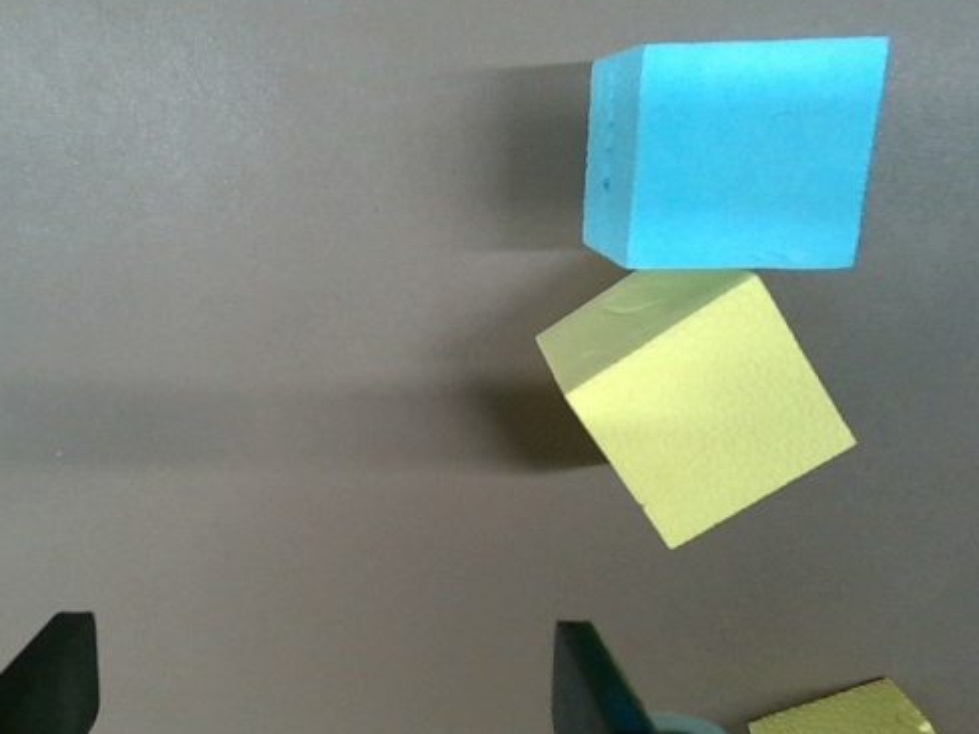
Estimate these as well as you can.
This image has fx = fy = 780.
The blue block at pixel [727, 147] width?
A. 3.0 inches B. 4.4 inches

A

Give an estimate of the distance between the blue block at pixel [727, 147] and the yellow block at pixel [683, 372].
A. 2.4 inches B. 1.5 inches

A

